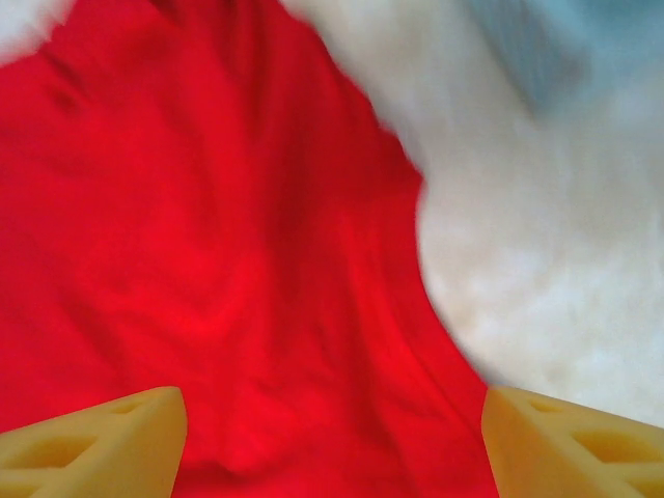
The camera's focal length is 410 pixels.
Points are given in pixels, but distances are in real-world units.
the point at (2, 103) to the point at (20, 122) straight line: 21 mm
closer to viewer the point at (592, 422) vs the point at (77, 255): the point at (592, 422)
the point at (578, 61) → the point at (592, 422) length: 201 mm
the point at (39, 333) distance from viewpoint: 249 mm
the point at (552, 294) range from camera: 201 mm
